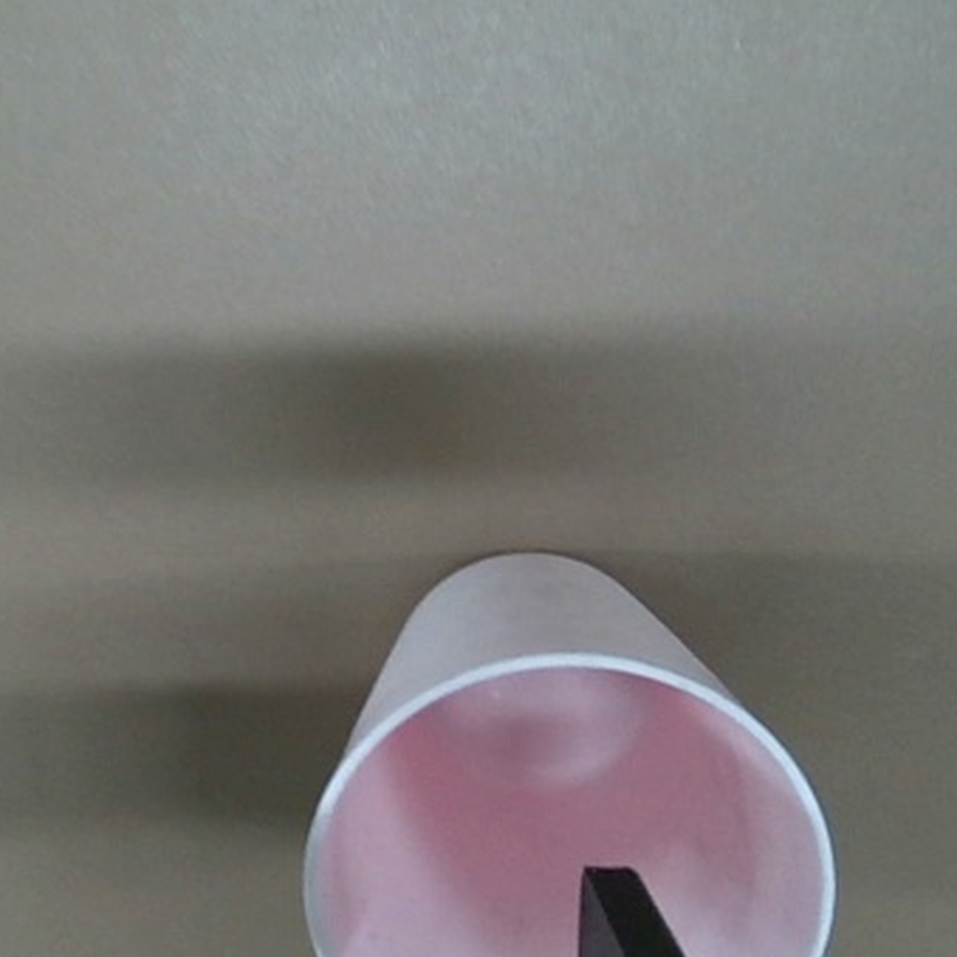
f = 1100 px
Q: What lateral offset separates the pink cup from the gripper's fingertips?
A: Right 2.2 inches
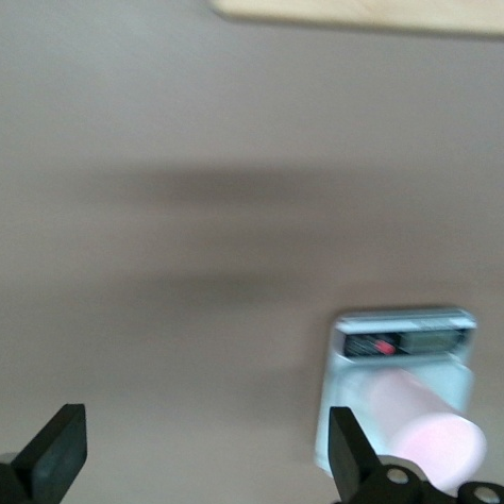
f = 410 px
Q: What lateral offset separates the pink cup from the gripper's fingertips?
A: Right 6.3 inches
